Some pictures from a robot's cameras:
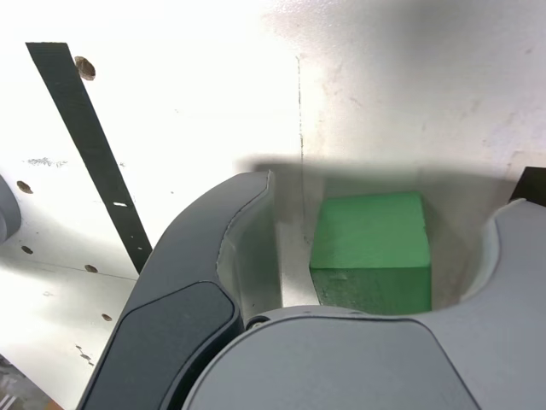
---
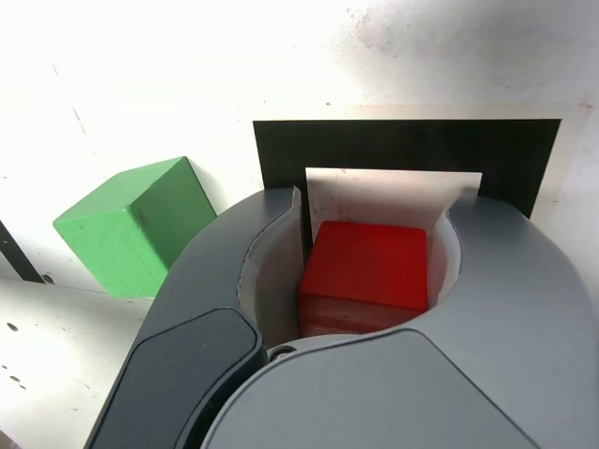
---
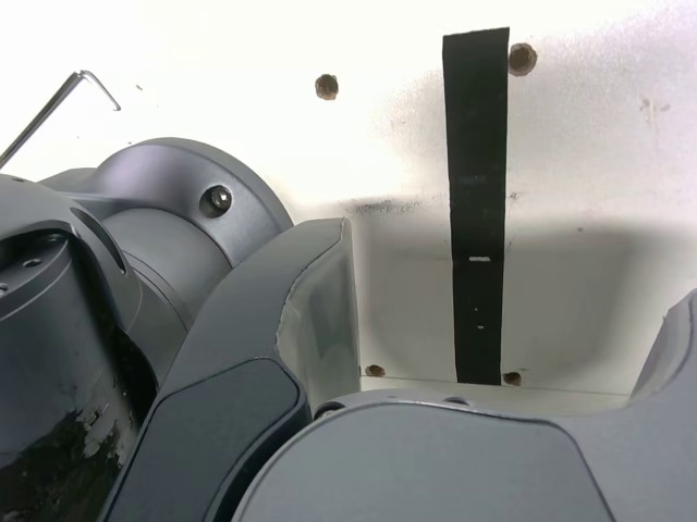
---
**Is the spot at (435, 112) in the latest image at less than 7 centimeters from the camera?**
Nope.

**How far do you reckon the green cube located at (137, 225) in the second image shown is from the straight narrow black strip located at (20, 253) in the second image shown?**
16.1 centimeters.

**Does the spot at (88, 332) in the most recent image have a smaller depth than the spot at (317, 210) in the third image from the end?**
Yep.

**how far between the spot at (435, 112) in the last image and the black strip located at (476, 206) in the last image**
3.8 centimeters.

